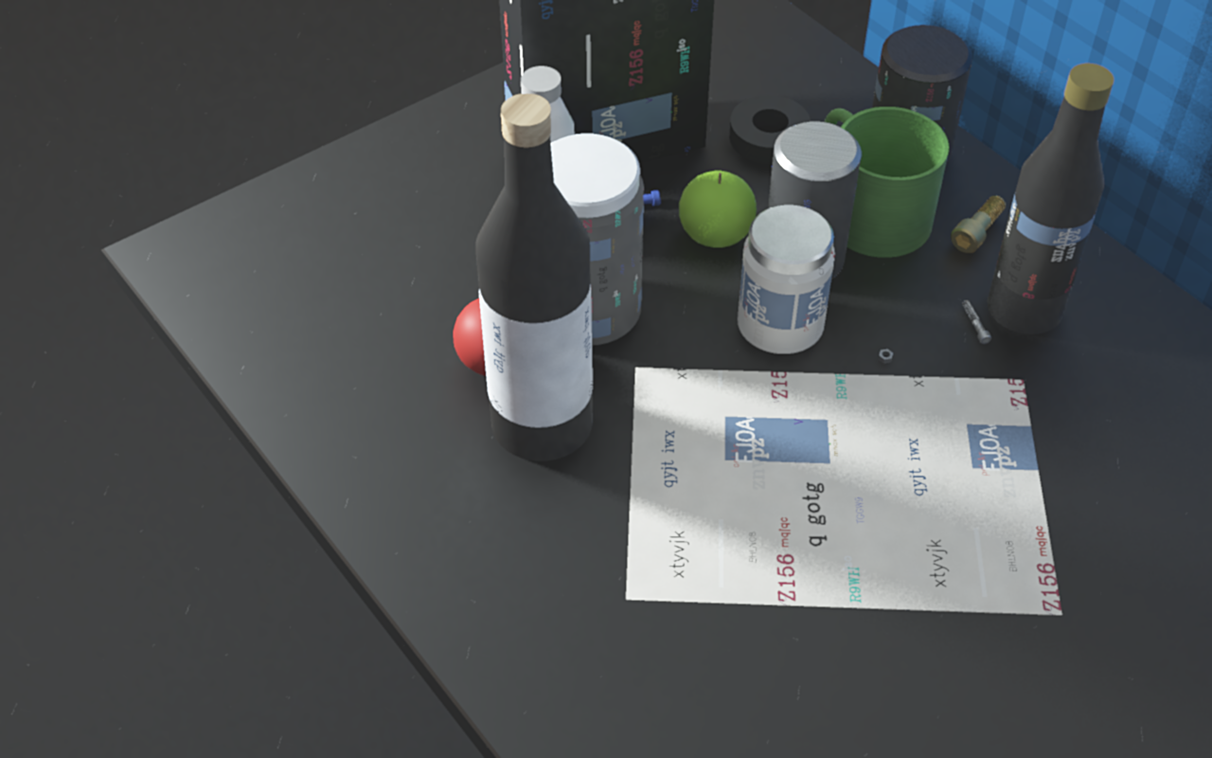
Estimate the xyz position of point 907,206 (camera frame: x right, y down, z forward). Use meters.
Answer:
(0.239, -0.137, 1.266)

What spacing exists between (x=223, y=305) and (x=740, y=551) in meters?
0.47

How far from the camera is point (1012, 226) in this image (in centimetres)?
119.7

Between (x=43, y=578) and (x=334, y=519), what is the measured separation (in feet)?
3.78

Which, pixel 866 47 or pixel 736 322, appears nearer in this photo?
pixel 736 322

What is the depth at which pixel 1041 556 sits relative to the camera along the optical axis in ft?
3.67

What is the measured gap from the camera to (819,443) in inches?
46.57

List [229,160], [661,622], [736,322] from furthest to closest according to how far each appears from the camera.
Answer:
1. [229,160]
2. [736,322]
3. [661,622]

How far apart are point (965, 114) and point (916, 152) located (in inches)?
18.70

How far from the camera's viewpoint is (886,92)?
131.9cm

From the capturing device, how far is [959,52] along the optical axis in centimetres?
130.6

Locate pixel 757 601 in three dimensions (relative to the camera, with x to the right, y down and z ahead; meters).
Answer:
(0.104, 0.152, 1.094)

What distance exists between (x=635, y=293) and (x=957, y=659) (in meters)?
0.37

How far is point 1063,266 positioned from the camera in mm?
1198

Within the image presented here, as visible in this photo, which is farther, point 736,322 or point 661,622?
point 736,322

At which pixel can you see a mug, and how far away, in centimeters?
[887,201], 126.1 centimeters

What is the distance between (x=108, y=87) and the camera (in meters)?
2.79

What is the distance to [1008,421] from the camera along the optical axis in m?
1.20
